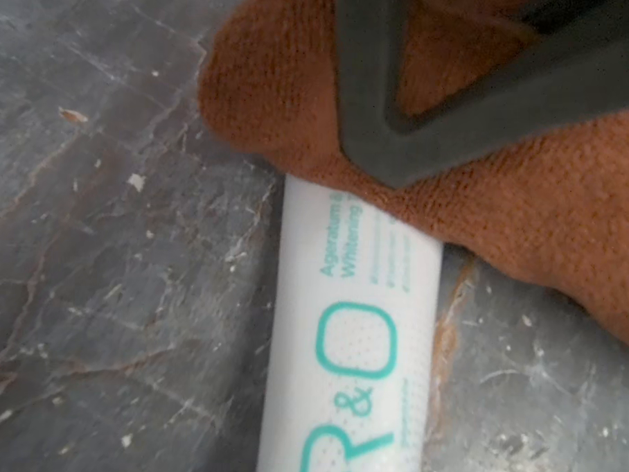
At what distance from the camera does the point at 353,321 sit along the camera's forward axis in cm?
8.6

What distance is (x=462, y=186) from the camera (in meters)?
0.093

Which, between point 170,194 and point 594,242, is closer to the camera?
point 594,242

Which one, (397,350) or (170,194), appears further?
(170,194)

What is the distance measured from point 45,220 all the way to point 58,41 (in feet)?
0.166

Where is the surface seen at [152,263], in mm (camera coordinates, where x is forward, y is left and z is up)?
(113, 39, -7)

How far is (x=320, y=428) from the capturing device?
0.257 ft

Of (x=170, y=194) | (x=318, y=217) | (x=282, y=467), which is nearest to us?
(x=282, y=467)

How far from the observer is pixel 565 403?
0.366 feet

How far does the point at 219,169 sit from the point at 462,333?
0.074 m

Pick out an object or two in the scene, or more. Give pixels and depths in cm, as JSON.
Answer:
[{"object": "toothpaste tube", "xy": [352, 383], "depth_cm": 8.1}]

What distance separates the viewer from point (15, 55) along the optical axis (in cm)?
13.0

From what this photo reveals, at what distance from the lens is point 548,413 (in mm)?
110

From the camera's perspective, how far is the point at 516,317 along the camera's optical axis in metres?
0.119

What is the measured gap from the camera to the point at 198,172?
123 millimetres

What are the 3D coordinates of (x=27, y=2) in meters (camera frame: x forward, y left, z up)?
(0.137, 0.081, 0.061)

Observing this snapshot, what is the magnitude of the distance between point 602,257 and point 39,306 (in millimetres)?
120

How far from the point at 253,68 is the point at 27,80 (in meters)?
0.073
